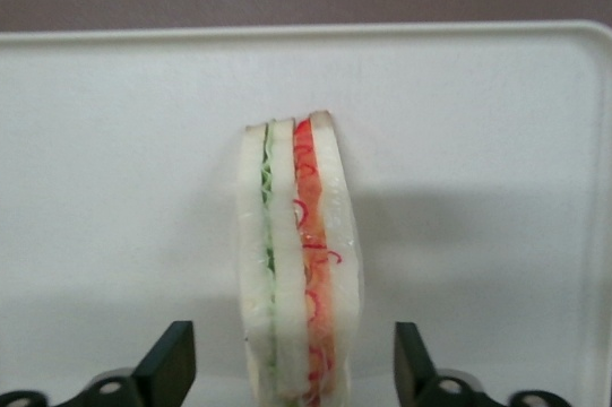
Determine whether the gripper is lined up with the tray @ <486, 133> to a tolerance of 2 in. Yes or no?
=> no
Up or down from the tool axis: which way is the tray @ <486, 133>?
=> up
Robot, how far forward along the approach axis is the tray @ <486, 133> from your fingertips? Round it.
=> roughly 3 in
